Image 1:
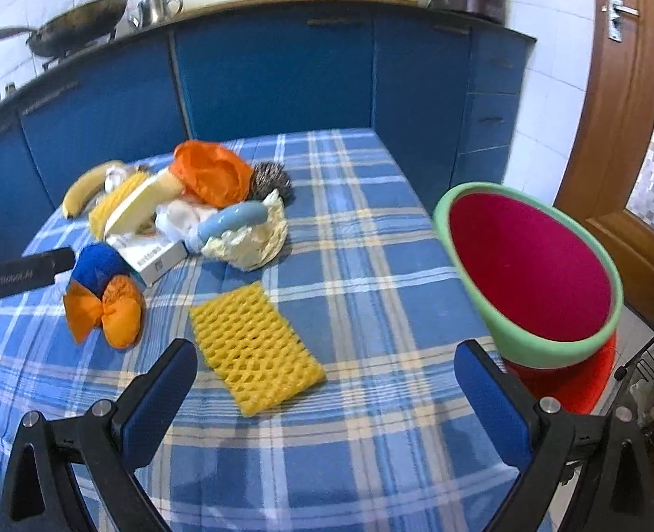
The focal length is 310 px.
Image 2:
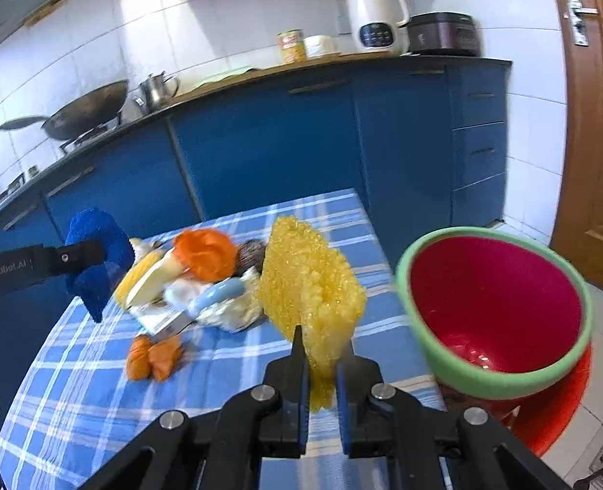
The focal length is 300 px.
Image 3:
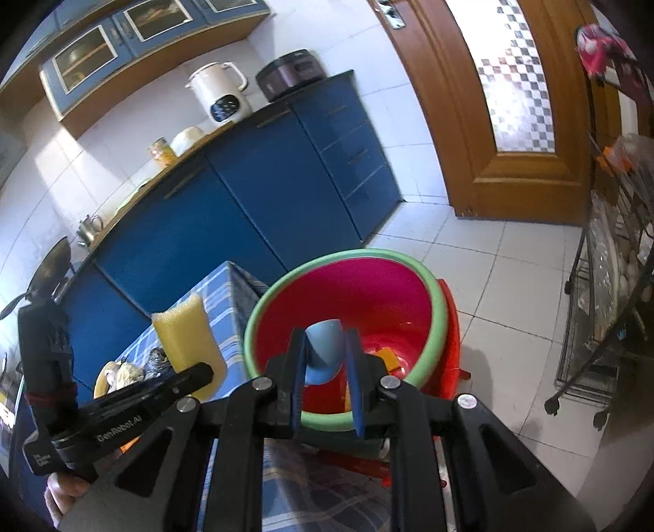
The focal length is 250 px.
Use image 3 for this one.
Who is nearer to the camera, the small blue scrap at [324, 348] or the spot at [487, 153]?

small blue scrap at [324, 348]

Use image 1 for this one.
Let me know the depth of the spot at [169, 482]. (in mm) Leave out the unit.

122

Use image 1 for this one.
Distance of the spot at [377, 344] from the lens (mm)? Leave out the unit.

188

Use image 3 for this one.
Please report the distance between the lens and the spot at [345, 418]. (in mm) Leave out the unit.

202

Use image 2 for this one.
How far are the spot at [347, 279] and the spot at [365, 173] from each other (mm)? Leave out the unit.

791

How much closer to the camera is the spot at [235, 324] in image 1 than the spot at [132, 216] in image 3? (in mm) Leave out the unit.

362

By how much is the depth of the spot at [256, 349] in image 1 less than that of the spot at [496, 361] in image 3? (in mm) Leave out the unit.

403

